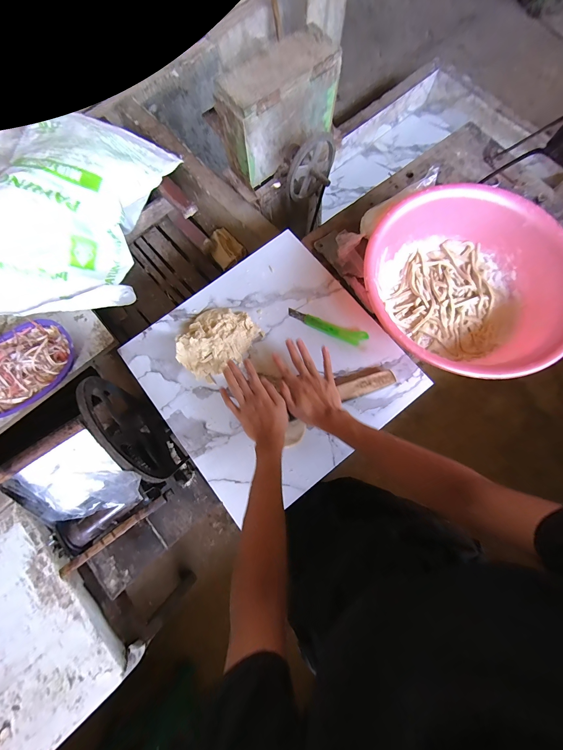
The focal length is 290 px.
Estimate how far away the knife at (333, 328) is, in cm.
65.1
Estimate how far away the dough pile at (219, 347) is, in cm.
62.8
